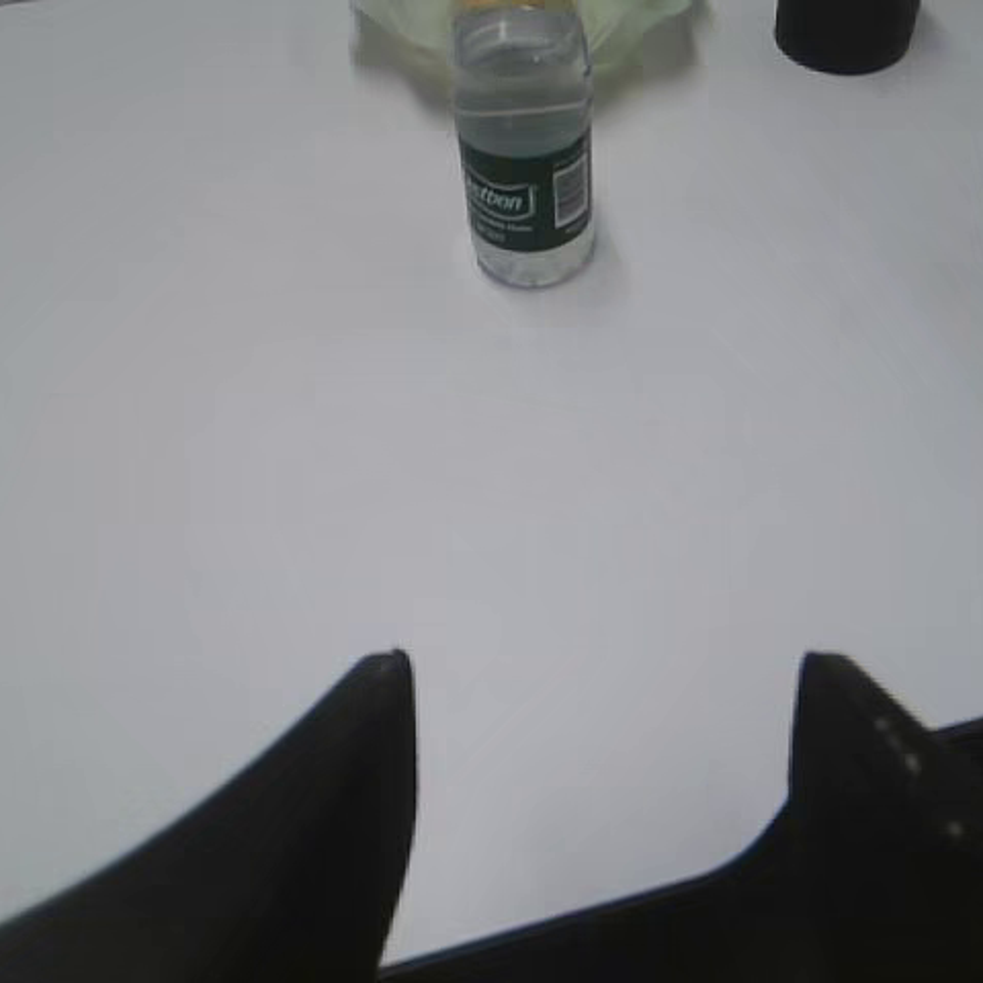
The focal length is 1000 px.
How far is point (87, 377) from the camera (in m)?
0.448
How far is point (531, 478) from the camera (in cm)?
41.4
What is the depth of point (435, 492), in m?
0.411
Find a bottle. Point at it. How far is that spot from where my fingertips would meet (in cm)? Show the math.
Where the fingertips would meet: at (596, 722), depth: about 12.0 cm
Bottle: at (521, 50), depth: about 38.6 cm
Forward = object depth - fingertip depth = 38.6 - 12.0 = 26.6 cm
Right of the fingertips: about -2.4 cm
Down from the fingertips: about -18.7 cm
Straight-line distance = sqrt(forward^2 + right^2 + down^2) = sqrt(26.6^2 + (-2.4)^2 + (-18.7)^2) = 32.6 cm
